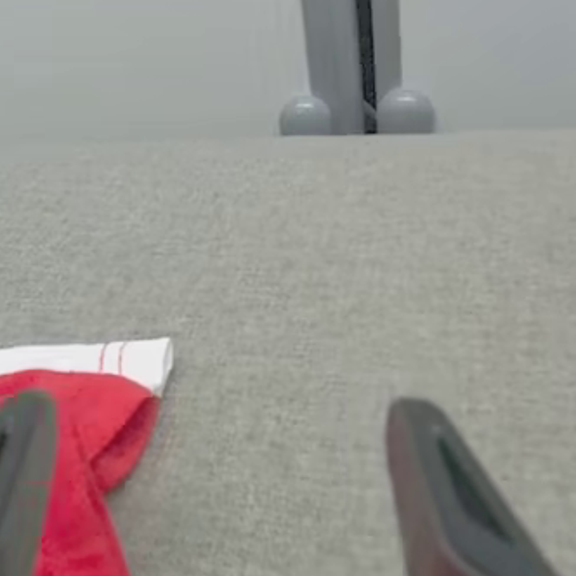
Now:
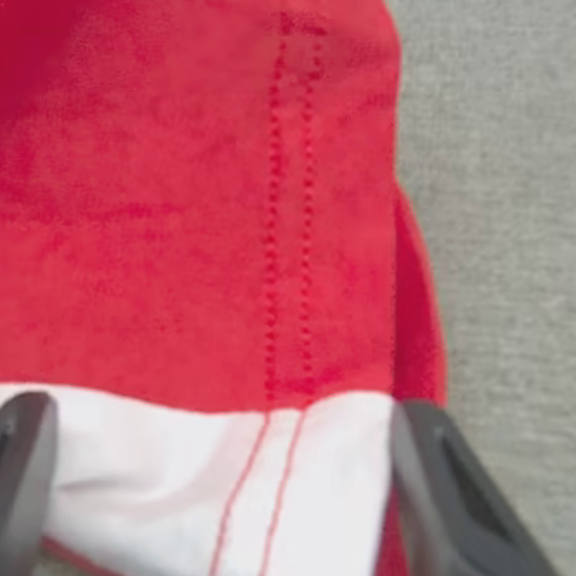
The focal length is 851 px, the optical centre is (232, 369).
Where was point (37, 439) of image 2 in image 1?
on the gripper
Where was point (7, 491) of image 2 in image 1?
on the gripper
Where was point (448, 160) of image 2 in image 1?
out of view
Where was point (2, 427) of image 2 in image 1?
on the gripper
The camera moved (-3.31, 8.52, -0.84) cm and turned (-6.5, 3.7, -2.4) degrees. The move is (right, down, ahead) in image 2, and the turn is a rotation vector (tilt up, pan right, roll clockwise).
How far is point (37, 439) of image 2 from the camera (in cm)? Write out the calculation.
Same point in image 1: it moves with the camera, so can't triangulate
Depth: about 9.6 cm
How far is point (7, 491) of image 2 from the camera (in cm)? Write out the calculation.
Same point in image 1: it moves with the camera, so can't triangulate
Depth: about 8.8 cm
